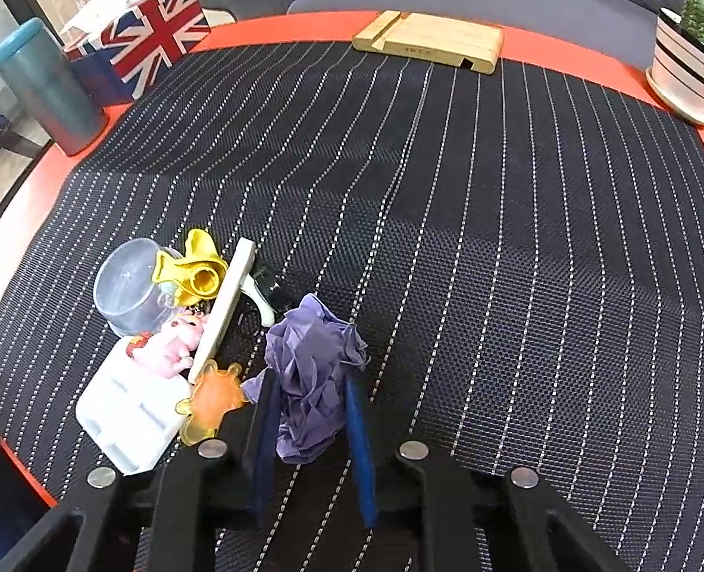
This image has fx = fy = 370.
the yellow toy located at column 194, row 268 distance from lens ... 0.159 m.
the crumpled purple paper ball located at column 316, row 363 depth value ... 0.126 m.
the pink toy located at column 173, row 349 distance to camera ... 0.148 m.
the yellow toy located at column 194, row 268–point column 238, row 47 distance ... 0.312 m.
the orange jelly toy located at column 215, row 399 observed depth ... 0.146 m.
